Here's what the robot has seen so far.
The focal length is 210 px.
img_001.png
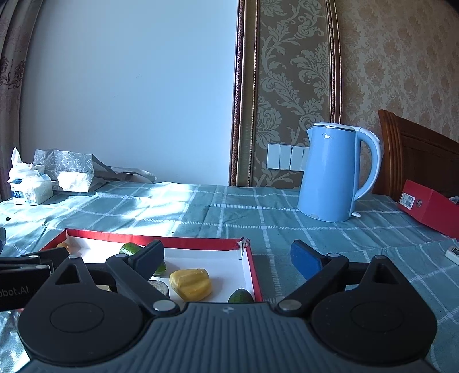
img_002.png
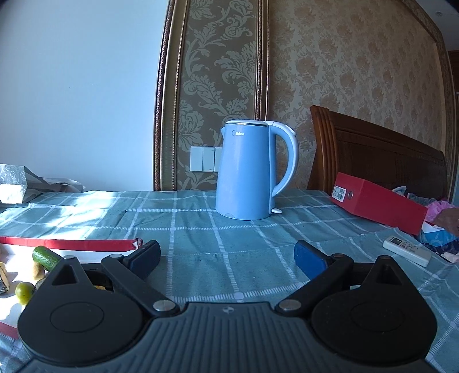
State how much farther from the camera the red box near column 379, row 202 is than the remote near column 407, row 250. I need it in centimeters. 15.3 cm
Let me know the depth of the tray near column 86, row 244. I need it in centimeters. 27.9 cm
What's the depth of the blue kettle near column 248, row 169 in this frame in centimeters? 49.0 cm
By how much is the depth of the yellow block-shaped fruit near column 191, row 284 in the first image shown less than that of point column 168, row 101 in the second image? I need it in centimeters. 44.6 cm
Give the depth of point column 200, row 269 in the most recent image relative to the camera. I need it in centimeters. 30.5 cm
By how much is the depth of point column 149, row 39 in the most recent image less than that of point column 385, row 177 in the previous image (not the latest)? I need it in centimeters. 10.4 cm
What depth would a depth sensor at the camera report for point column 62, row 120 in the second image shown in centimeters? 65.9 cm
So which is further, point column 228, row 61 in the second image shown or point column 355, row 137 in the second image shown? point column 355, row 137 in the second image shown
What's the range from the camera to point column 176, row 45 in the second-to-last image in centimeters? 68.7 cm
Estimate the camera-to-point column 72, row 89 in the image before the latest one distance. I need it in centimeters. 74.8 cm
